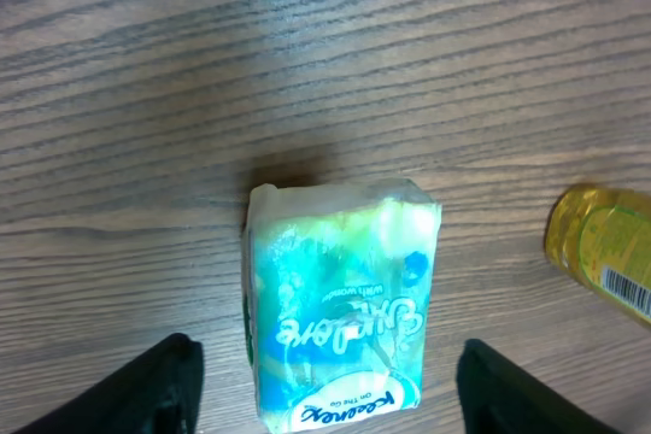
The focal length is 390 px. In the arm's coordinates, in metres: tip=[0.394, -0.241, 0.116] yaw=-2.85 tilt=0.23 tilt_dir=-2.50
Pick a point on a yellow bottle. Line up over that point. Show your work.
Yellow bottle: pixel (627, 240)
Spot straight below the gripper: (275, 198)
Offset right in the image ~ 0.176 m
Offset up in the image ~ -0.017 m
Image right, in the arm's axes = (cos(yaw), sin(yaw)) = (cos(-2.85), sin(-2.85)) = (-0.958, -0.287)
Image up, in the arm's axes = (-sin(yaw), cos(yaw)) = (0.287, -0.958)
Move = offset right * image right + offset up * image up = 0.176 * (-0.958, -0.287) + (-0.017) * (0.287, -0.958) = (-0.173, -0.034) m
Target = tip + move = (0.394, -0.241) + (-0.173, -0.034) = (0.221, -0.275) m
Length of the move = sqrt((-0.173)**2 + (-0.034)**2) = 0.176 m
Lined up before the move (within 0.02 m)? 0.176 >= 0.02, so no
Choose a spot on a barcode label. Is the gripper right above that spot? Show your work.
Barcode label: pixel (621, 287)
Spot straight below the gripper: (275, 198)
Offset right in the image ~ 0.174 m
Offset up in the image ~ -0.042 m
Image right, in the arm's axes = (cos(yaw), sin(yaw)) = (cos(-2.85), sin(-2.85)) = (-0.958, -0.287)
Image up, in the arm's axes = (-sin(yaw), cos(yaw)) = (0.287, -0.958)
Move = offset right * image right + offset up * image up = 0.174 * (-0.958, -0.287) + (-0.042) * (0.287, -0.958) = (-0.179, -0.010) m
Target = tip + move = (0.394, -0.241) + (-0.179, -0.010) = (0.215, -0.251) m
Length of the move = sqrt((-0.179)**2 + (-0.010)**2) = 0.179 m
Lined up (within 0.02 m)? 0.179 >= 0.02, so no
